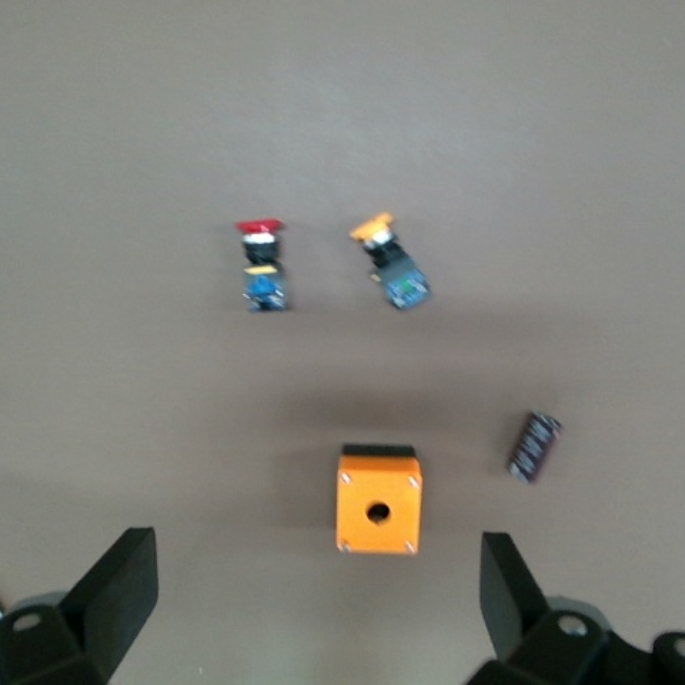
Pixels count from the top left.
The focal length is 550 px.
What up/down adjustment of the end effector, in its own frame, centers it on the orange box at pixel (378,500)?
Move 11.5 cm down.
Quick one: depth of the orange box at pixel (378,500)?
I'd estimate 48.8 cm.
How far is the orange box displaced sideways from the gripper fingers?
Should be 3.0 cm to the right.
